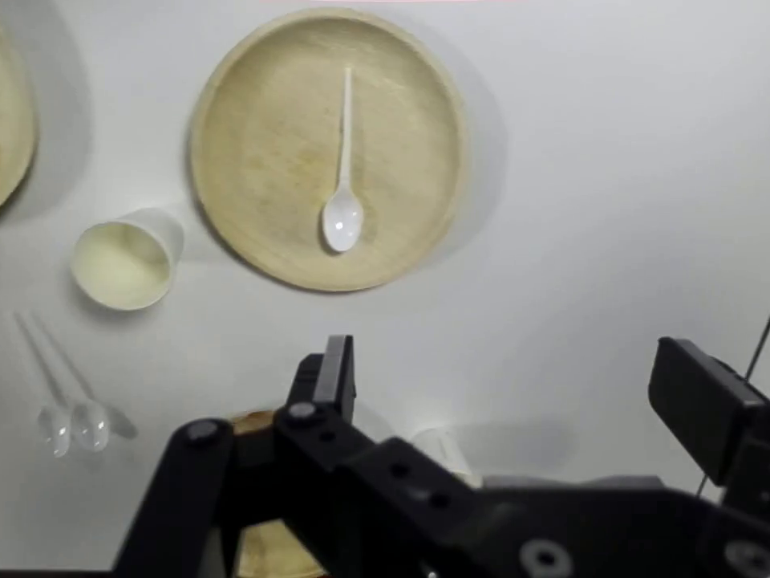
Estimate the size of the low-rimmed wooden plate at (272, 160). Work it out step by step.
Physical span: about 24.5 cm
Edge pixels: (209, 78), (451, 222)
Span in pixels = sqrt((451 - 209)^2 + (222 - 78)^2) = 282 px
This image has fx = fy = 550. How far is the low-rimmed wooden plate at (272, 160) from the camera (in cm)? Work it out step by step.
Distance = focal length * physical span / span in pixels = 550 * 24.5 / 282 = 47.8 cm
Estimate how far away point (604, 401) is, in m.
0.656
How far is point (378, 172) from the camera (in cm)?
52.0
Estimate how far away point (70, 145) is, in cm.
48.5
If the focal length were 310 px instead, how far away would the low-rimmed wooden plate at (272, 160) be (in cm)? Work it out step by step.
Distance = focal length * physical span / span in pixels = 310 * 24.5 / 282 = 26.9 cm
